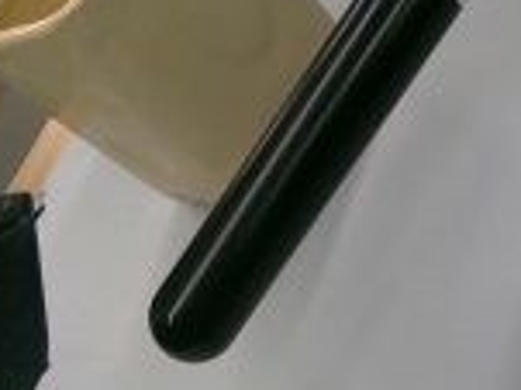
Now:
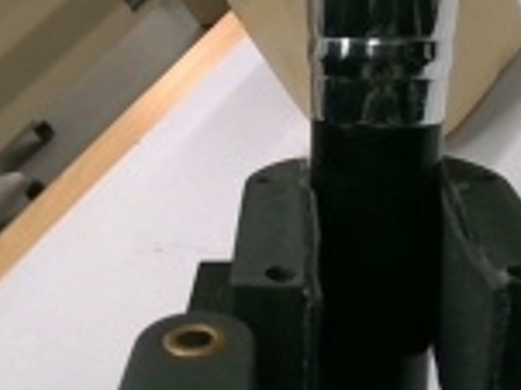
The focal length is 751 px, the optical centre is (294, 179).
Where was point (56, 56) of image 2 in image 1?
out of view
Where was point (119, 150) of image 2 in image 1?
out of view
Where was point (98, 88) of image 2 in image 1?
out of view
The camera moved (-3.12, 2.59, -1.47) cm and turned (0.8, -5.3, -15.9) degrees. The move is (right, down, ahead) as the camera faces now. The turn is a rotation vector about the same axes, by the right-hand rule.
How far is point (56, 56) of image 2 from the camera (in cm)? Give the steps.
Same point in image 1: out of view, so can't triangulate
Depth ≈ 146.4 cm
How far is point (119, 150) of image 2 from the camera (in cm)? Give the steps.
Same point in image 1: out of view, so can't triangulate
Depth ≈ 48.9 cm
